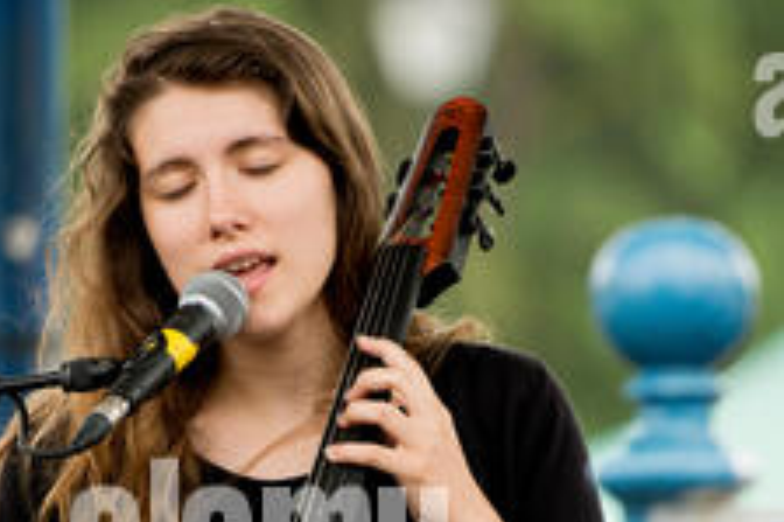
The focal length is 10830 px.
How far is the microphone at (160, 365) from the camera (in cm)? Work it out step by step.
Opposite edges: (223, 271), (72, 455)
Real span parallel to the image plane: about 19.3 cm
Span in the image = sqrt((223 - 72)^2 + (455 - 271)^2) = 238 px
Distance from the camera = focal length * real span / span in the image = 10830 * 19.3 / 238 = 878.2 cm
